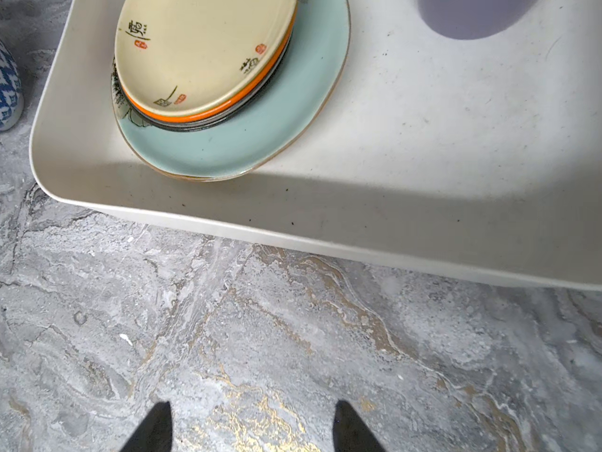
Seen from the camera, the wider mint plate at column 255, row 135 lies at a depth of 23.5 cm.
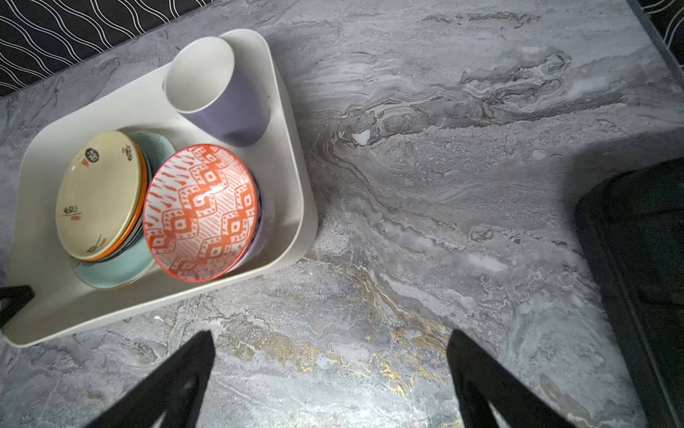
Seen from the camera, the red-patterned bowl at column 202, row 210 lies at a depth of 25.1 cm.
